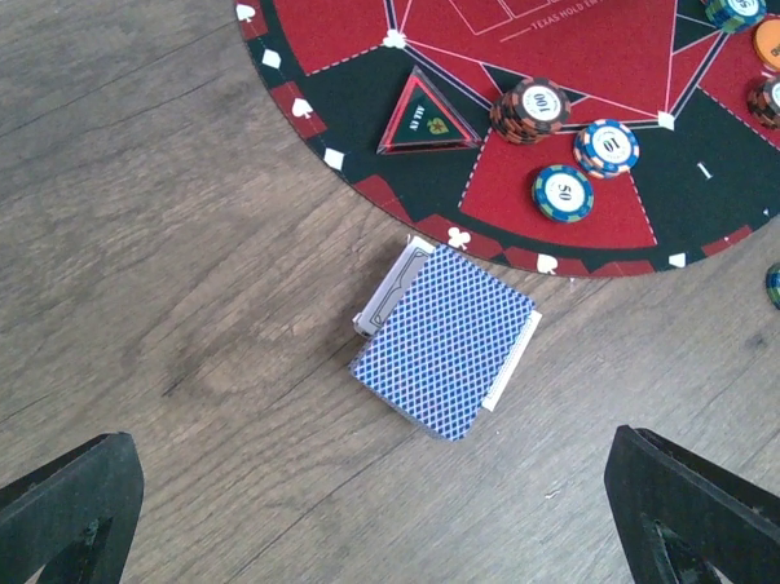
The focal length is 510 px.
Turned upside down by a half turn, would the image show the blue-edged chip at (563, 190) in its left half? yes
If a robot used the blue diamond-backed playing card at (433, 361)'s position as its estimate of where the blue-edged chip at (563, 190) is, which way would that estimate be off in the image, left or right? left
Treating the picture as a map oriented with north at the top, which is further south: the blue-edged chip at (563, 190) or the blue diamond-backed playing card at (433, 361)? the blue diamond-backed playing card
